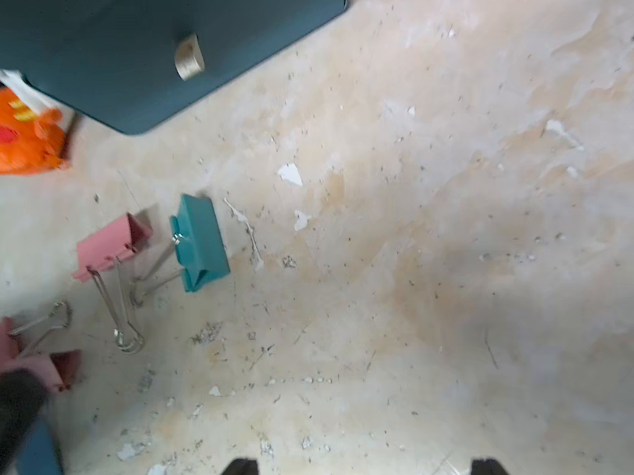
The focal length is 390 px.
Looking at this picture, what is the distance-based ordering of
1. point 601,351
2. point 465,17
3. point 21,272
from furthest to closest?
point 21,272, point 465,17, point 601,351

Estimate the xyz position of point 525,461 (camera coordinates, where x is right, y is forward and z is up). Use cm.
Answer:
(8.3, 14.3, -8.3)

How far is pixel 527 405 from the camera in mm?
147

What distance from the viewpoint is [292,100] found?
243 mm

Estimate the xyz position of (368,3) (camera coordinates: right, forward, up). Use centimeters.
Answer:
(3.2, 23.2, 12.7)

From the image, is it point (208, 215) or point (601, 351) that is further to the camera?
point (208, 215)

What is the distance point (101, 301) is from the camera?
285 mm

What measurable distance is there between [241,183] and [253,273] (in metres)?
0.055

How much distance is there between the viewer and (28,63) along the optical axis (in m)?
0.235

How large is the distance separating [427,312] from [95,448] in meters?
0.227

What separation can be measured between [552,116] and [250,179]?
0.541 feet

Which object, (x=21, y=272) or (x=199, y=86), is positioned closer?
(x=199, y=86)

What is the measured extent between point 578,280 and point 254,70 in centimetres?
21.9

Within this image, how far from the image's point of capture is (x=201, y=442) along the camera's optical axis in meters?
0.219

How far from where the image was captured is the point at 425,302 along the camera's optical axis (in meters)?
0.176

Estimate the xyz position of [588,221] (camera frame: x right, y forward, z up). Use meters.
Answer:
(0.113, 0.151, 0.006)

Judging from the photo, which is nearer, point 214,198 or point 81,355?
point 214,198

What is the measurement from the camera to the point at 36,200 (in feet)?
1.163

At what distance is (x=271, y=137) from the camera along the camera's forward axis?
0.244m

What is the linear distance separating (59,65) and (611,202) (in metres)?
0.289

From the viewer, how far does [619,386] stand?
0.438 ft

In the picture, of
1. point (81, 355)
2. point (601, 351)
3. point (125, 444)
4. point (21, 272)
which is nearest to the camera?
point (601, 351)

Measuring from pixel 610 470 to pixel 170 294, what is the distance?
0.239 meters
